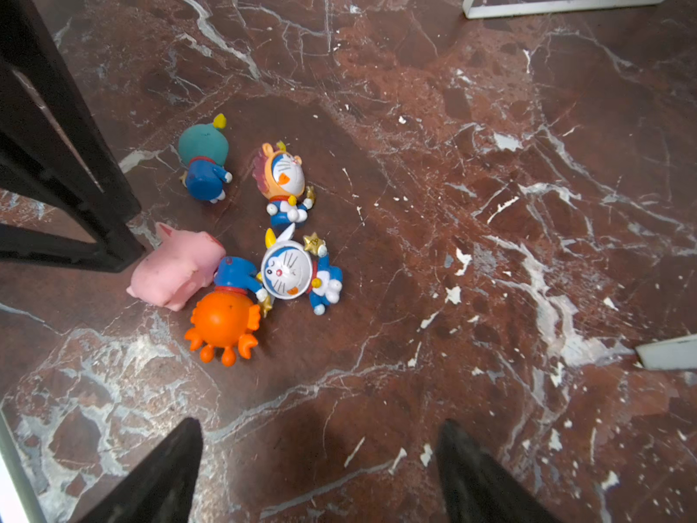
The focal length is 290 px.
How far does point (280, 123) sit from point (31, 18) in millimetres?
139

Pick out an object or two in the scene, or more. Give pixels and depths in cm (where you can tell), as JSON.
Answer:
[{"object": "orange figurine", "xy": [224, 326], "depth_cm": 13.3}, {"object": "shelf leg", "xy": [690, 348]}]

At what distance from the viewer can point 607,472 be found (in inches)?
6.41

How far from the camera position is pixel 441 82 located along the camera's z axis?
9.78 inches

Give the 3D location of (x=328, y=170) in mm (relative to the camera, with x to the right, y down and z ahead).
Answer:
(-16, -59, 203)

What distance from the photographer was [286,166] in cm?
16.6

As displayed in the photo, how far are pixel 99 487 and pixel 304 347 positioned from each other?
111mm

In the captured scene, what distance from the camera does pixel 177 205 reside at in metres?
0.177

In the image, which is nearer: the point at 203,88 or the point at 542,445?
the point at 542,445

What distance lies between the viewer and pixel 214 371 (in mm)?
148

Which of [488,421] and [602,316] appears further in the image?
[602,316]

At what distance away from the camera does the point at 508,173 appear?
224 mm

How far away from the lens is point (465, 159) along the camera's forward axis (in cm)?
22.3

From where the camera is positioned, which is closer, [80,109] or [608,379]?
[80,109]

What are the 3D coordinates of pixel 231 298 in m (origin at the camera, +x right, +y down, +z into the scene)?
(-0.058, 0.017, 0.138)

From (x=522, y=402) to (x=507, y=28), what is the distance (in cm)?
29.3

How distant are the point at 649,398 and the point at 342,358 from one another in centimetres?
16.8

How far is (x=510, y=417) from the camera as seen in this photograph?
0.165m
